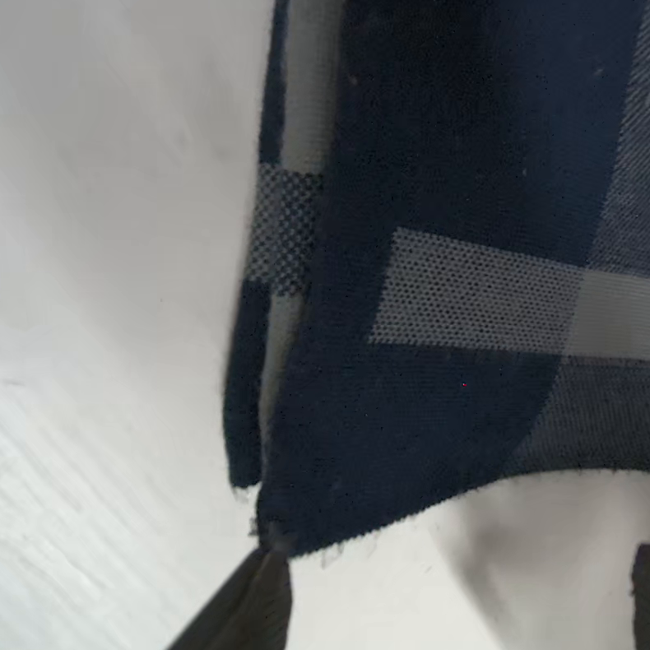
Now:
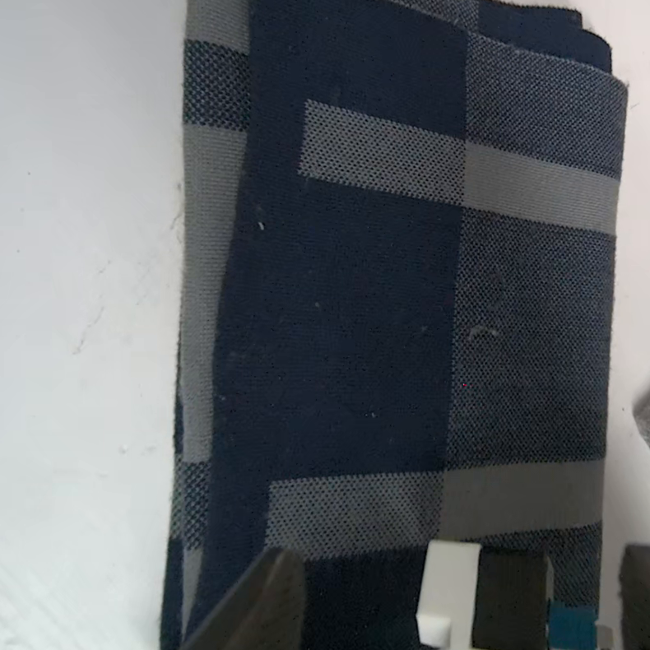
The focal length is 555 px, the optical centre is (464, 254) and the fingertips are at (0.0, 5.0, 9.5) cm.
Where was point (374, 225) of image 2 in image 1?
out of view
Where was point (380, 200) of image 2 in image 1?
out of view
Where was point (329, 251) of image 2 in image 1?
out of view
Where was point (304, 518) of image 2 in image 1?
[426, 288]
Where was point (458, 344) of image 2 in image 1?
[630, 107]
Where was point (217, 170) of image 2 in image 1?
out of view
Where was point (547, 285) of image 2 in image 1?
out of view
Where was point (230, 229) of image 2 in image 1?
out of view
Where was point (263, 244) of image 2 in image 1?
out of view
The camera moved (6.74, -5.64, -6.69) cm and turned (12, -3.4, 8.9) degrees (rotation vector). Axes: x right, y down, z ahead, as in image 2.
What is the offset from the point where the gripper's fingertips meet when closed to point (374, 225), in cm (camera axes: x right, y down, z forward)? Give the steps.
Match in image 1: out of view, so can't triangulate
Depth ≈ 24.4 cm
Right of the camera = (x − centre x) × depth / focal length = (374 − 464) × 24.4 / 555 = -4.0 cm
Down from the camera = (y − centre y) × depth / focal length = (225 − 254) × 24.4 / 555 = -1.3 cm
From the fingertips = (right, down, depth) − fingertips = (-4.0, -1.3, 24.4) − (0.0, 5.0, 9.5) = (-4.0, -6.3, 14.9) cm
Is that point where the fingertips would close? no
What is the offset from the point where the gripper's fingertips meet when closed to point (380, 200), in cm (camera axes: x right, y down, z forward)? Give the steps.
Match in image 1: out of view, so can't triangulate
Depth ≈ 24.7 cm
Right of the camera = (x − centre x) × depth / focal length = (380 − 464) × 24.7 / 555 = -3.7 cm
Down from the camera = (y − centre y) × depth / focal length = (200 − 254) × 24.7 / 555 = -2.4 cm
From the fingertips = (right, down, depth) − fingertips = (-3.7, -2.4, 24.7) − (0.0, 5.0, 9.5) = (-3.7, -7.4, 15.2) cm
Is that point where the fingertips would close? no
